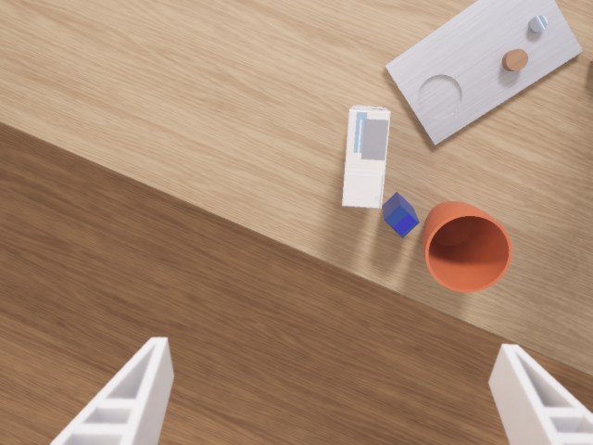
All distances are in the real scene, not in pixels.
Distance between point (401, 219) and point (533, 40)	17cm
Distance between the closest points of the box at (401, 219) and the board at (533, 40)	5cm
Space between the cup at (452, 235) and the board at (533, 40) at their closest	5cm
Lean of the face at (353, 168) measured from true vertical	90 deg
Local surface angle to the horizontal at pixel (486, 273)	88 deg
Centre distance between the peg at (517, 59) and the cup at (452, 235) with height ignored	14cm
